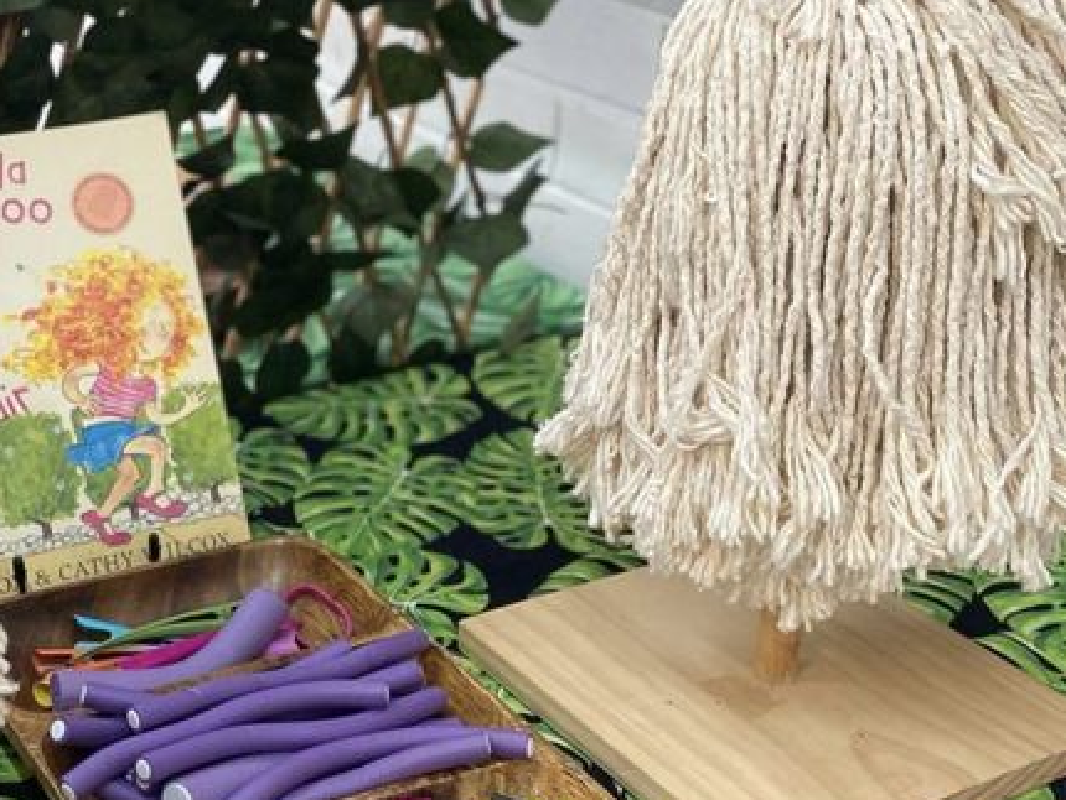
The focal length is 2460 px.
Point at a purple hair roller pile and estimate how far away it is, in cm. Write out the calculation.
Position in the image: (278, 734)
Edge pixels: (75, 773), (442, 704)
Size in the image = √((442 - 75)² + (773 - 704)²) = 373 px
Real size ≈ 19.3 cm
Depth = focal length × real size / size in the image = 2460 × 19.3 / 373 = 127.3 cm
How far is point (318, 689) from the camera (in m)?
1.299
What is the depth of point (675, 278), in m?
1.231
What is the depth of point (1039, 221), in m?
1.167
